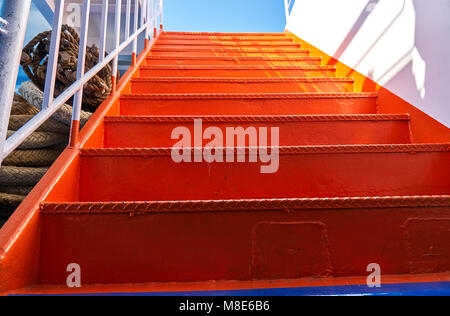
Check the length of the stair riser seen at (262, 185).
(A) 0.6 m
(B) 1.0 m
B
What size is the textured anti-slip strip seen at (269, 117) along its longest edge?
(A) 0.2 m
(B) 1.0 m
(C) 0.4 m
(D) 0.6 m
B
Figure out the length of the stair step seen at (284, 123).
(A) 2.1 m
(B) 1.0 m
B
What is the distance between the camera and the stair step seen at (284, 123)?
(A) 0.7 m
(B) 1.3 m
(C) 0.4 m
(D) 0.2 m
B
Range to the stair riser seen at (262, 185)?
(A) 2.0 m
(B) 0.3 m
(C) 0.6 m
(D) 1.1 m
D
